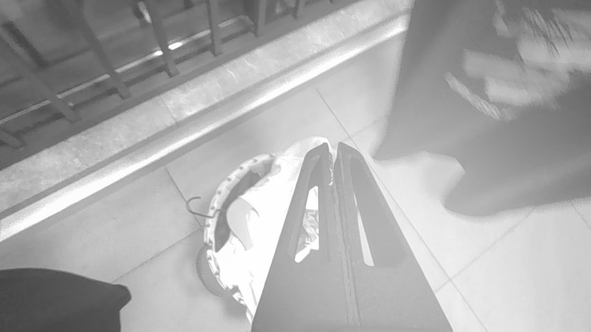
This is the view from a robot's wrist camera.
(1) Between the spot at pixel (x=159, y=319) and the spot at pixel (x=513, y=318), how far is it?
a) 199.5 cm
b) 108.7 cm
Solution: b) 108.7 cm
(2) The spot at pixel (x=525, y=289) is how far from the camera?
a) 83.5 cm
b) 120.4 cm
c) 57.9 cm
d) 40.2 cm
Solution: b) 120.4 cm
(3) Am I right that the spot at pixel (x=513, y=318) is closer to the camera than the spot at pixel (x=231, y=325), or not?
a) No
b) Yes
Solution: a) No
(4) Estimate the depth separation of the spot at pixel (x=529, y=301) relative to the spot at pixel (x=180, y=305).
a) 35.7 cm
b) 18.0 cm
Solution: b) 18.0 cm
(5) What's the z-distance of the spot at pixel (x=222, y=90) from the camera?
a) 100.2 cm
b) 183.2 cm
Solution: a) 100.2 cm
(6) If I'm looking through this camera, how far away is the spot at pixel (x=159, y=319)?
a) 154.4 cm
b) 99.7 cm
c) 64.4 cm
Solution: b) 99.7 cm
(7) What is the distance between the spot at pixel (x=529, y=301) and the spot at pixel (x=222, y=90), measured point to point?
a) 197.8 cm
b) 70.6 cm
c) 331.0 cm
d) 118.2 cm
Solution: d) 118.2 cm
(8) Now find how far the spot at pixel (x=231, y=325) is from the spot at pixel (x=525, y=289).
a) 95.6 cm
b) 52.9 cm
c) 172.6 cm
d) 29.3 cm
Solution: a) 95.6 cm
